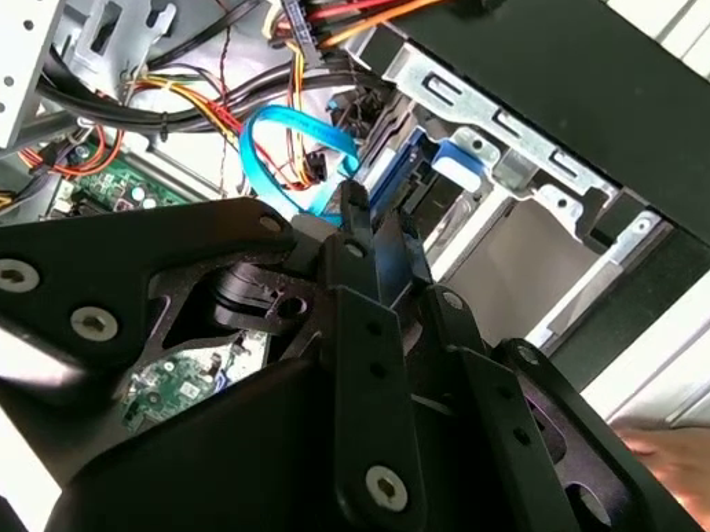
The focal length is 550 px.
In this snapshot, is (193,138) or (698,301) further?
(698,301)

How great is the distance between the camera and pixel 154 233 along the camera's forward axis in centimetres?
9.1

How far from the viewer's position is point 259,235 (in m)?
0.107

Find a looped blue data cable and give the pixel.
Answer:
(284, 136)

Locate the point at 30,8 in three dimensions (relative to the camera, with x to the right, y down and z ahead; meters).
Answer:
(-0.102, -0.081, 0.163)

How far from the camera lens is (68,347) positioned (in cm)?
6.4

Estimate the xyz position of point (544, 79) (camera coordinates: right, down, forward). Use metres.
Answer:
(0.054, -0.054, 0.159)

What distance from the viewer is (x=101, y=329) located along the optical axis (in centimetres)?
6.9

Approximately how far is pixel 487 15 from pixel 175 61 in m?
0.228

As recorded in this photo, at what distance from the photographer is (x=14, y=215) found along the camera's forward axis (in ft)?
1.192

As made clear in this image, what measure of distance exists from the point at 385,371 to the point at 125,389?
0.038m

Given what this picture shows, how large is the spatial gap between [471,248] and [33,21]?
0.274 meters

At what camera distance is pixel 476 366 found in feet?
0.329

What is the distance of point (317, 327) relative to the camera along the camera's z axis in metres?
0.100

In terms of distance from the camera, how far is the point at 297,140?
33.5 centimetres

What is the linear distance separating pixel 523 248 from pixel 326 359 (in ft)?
0.737

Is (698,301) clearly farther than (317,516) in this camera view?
Yes
